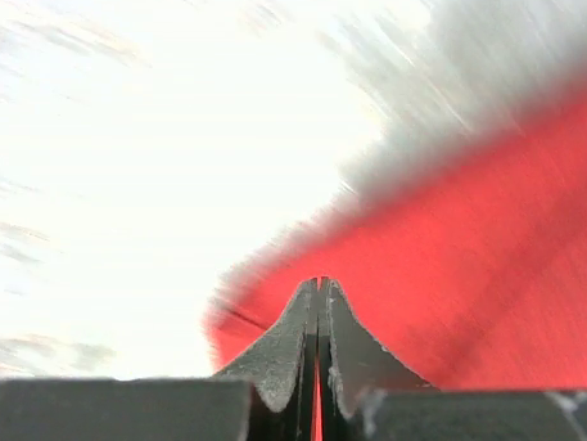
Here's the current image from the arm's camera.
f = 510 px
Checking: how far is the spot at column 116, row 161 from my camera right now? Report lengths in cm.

19.8 cm

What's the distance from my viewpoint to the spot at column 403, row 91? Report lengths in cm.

17.4 cm

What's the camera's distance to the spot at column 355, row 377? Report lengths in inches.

3.1 in

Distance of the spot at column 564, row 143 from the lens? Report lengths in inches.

6.8 in

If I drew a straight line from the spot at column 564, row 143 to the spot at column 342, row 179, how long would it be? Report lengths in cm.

8.0 cm

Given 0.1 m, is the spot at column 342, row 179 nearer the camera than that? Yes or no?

no

